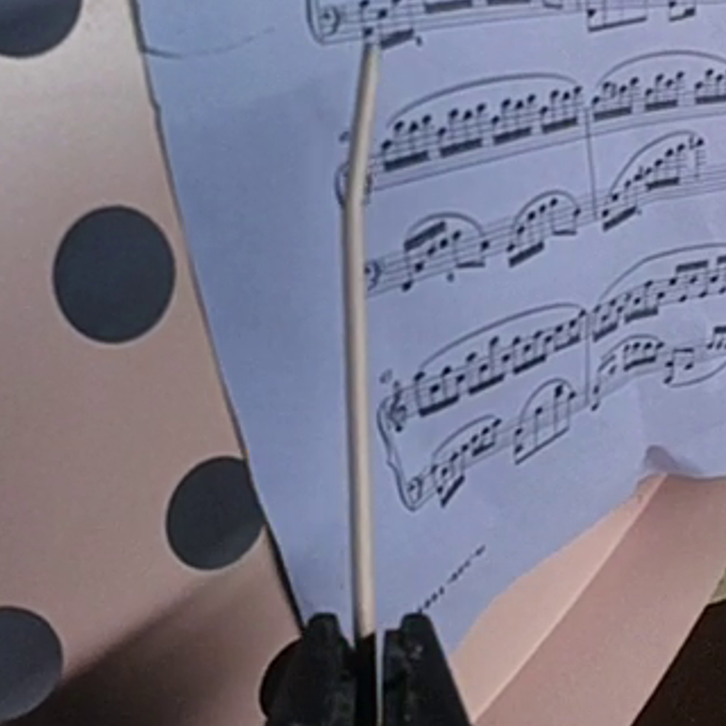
<question>Gripper-frame vertical error to the page near (x=661, y=157)? (in centimeters)</question>
<answer>Up: 3.9 centimeters.</answer>
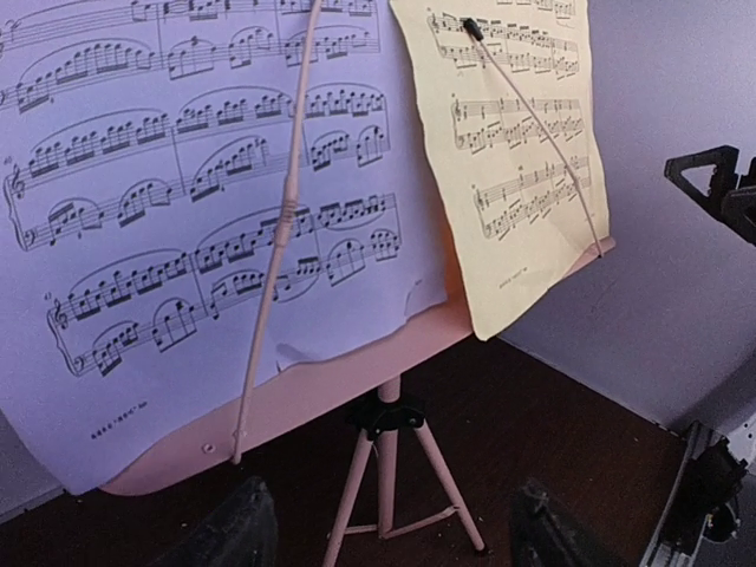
<question>Gripper-frame vertical error to the page near (x=148, y=111)? (in centimeters)</question>
<answer>Up: 9.8 centimeters.</answer>
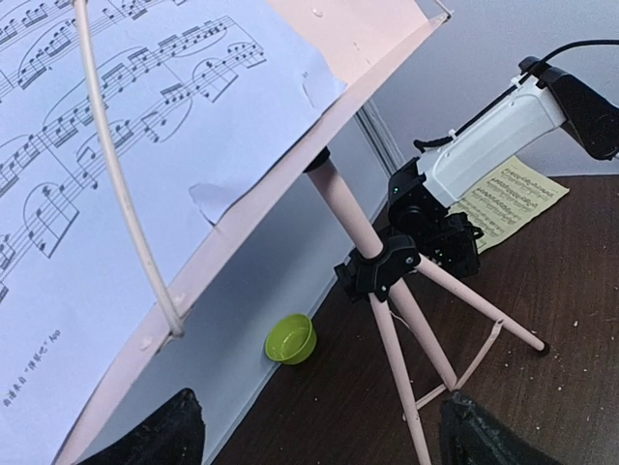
<question>Gripper-frame vertical error to the sheet near (x=211, y=86)? (in centimeters)</question>
<answer>Up: 9.5 centimeters.</answer>
